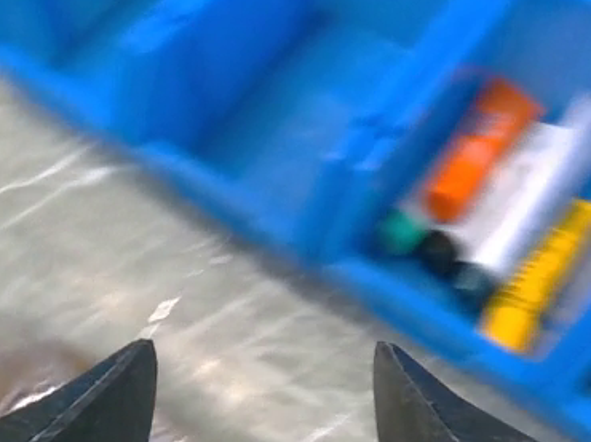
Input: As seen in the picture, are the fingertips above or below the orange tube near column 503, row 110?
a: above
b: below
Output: b
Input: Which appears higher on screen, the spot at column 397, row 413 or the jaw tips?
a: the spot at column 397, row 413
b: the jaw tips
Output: b
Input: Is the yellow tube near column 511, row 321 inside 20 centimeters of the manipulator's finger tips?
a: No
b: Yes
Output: a
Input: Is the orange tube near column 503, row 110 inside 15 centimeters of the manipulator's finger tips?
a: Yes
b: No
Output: b
